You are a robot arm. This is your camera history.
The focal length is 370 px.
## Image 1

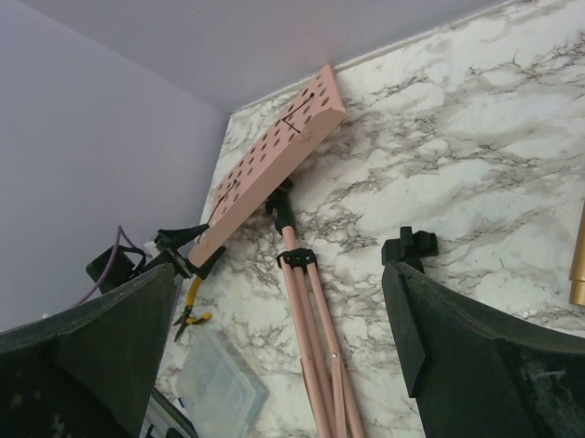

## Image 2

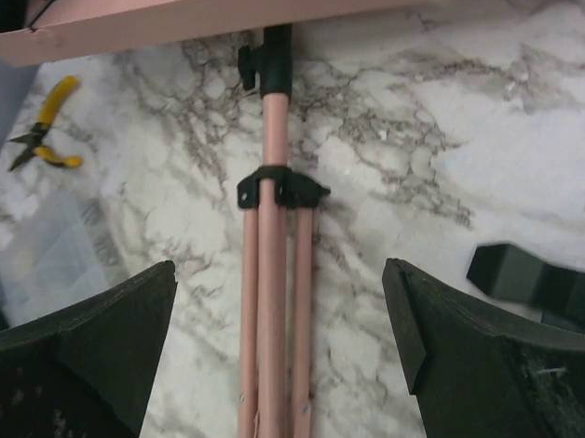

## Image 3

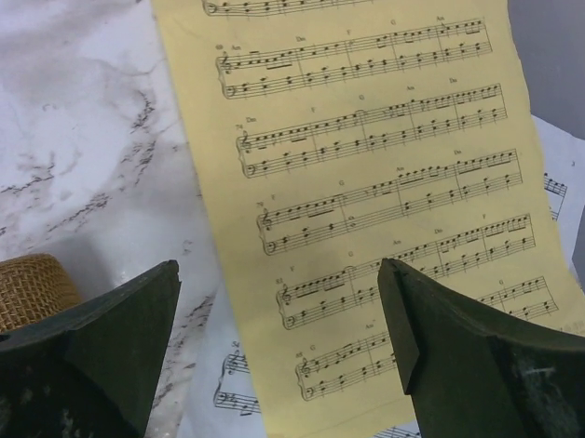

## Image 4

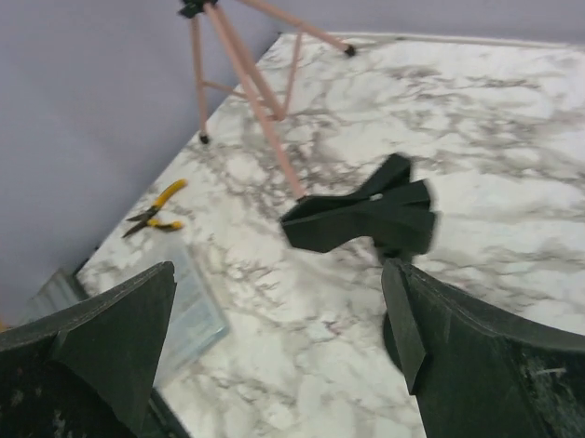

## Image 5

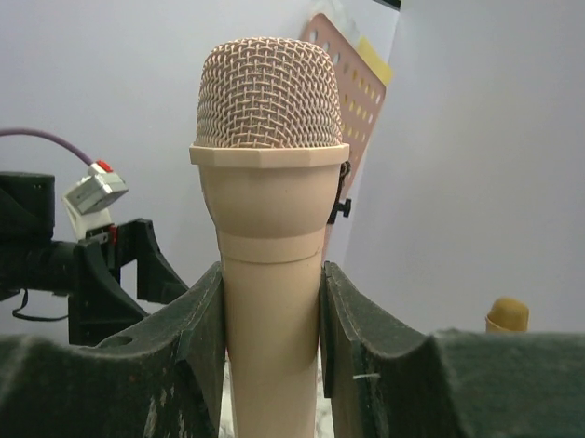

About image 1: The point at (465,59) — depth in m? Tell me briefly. Looks like 0.490 metres.
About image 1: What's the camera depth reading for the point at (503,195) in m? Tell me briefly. Approximately 0.399 metres.
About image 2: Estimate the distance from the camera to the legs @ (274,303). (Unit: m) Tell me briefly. 0.241 metres or so.
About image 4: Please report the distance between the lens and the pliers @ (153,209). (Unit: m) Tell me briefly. Close to 0.708 metres.
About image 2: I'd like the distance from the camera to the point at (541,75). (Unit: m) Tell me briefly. About 0.229 metres from the camera.
